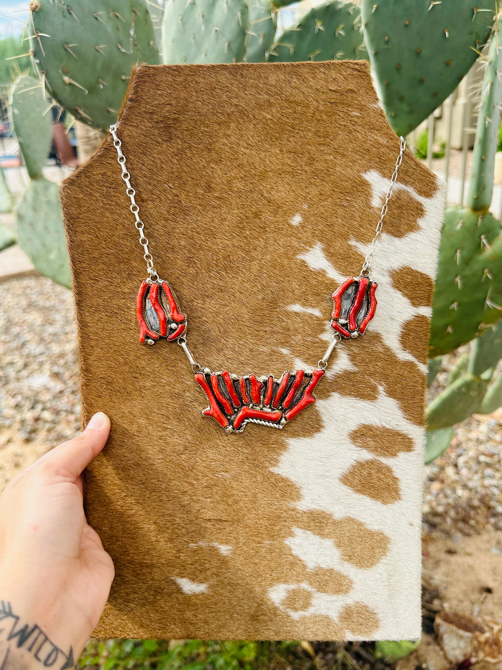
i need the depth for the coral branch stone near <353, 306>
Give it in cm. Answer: 38.2 cm.
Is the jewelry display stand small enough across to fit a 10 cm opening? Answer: No.
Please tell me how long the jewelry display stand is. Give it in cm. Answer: 38.0 cm.
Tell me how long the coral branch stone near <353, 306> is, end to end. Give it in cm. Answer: 4.2 cm.
